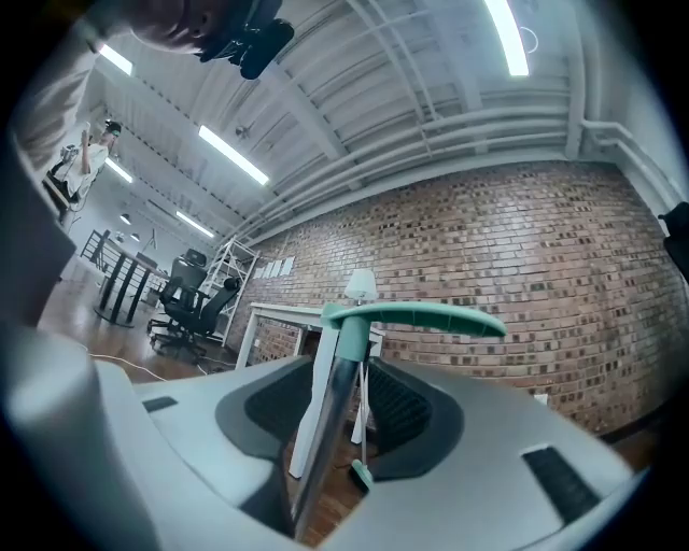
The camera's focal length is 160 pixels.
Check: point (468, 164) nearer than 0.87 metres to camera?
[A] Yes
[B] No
B
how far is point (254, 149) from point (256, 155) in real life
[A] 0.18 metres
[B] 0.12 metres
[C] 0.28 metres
B
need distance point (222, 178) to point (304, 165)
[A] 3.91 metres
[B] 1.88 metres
B
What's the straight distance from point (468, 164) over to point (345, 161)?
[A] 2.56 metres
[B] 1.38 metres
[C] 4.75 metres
B
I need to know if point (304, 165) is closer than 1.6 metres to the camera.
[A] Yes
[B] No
B
